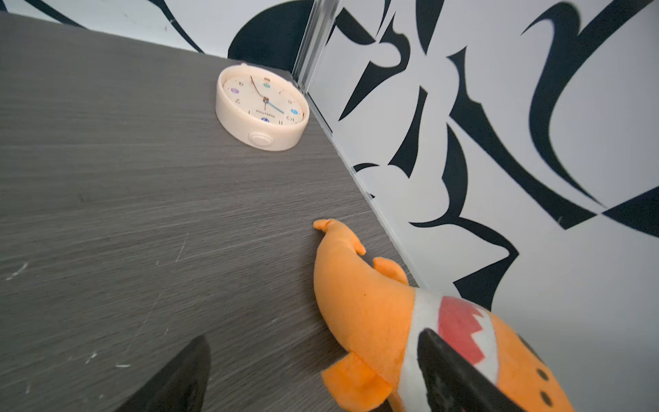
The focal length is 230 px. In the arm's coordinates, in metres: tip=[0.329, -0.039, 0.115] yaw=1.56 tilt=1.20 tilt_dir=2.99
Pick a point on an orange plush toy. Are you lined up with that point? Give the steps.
Orange plush toy: pixel (378, 312)
Where the gripper would land if lowered straight down: (275, 373)
Error right in the image ≈ 0.056 m
Error up in the image ≈ 0.029 m
Image right, in the arm's axes = (cos(yaw), sin(yaw)) = (cos(1.56), sin(1.56)) = (0.011, 1.000)
Image up, in the arm's axes = (-sin(yaw), cos(yaw)) = (-1.000, 0.011)
Move = error right * image right + error up * image up = 0.056 * (0.011, 1.000) + 0.029 * (-1.000, 0.011) = (-0.028, 0.056) m
New position = tip + move = (0.329, -0.039) + (-0.028, 0.056) = (0.301, 0.017) m
Length of the move = sqrt((-0.028)^2 + 0.056^2) = 0.063 m
Lined up (within 0.02 m)? 0.063 >= 0.02, so no
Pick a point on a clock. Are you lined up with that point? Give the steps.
Clock: pixel (262, 107)
Where the gripper would land if lowered straight down: (275, 373)
Error right in the image ≈ -0.062 m
Error up in the image ≈ 0.259 m
Image right, in the arm's axes = (cos(yaw), sin(yaw)) = (cos(1.56), sin(1.56)) = (0.011, 1.000)
Image up, in the arm's axes = (-sin(yaw), cos(yaw)) = (-1.000, 0.011)
Move = error right * image right + error up * image up = -0.062 * (0.011, 1.000) + 0.259 * (-1.000, 0.011) = (-0.260, -0.059) m
New position = tip + move = (0.329, -0.039) + (-0.260, -0.059) = (0.069, -0.098) m
Length of the move = sqrt((-0.260)^2 + (-0.059)^2) = 0.267 m
Lined up (within 0.02 m)? 0.267 >= 0.02, so no
